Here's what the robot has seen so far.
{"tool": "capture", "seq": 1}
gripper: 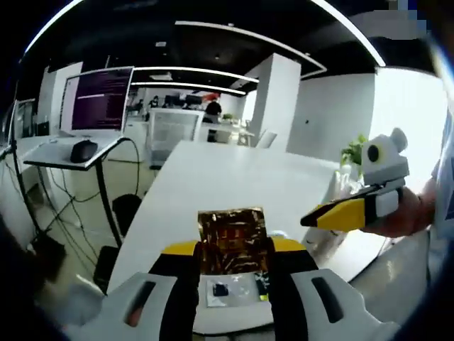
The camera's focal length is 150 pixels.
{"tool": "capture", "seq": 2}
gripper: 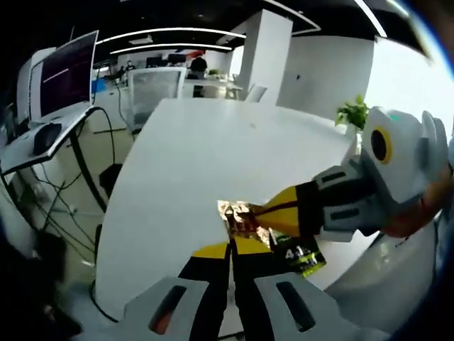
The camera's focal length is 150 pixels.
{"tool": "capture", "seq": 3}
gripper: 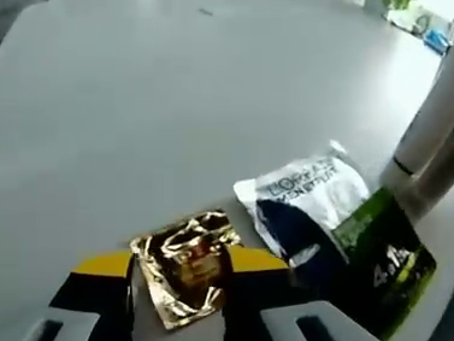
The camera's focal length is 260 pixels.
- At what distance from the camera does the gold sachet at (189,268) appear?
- 0.14 meters
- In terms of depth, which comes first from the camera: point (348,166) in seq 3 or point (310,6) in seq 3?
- point (348,166) in seq 3
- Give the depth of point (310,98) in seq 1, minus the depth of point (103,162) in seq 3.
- 3.00 meters
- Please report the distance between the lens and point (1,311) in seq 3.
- 0.09 meters
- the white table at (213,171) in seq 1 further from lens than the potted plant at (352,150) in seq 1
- no
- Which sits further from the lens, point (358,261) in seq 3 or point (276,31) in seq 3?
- point (276,31) in seq 3
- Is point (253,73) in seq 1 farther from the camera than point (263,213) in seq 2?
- yes
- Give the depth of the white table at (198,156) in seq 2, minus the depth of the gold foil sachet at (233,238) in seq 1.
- 0.25 meters
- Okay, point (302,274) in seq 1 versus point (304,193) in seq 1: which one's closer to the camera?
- point (302,274) in seq 1
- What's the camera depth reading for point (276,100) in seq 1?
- 2.77 meters
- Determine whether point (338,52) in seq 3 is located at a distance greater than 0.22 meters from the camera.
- yes
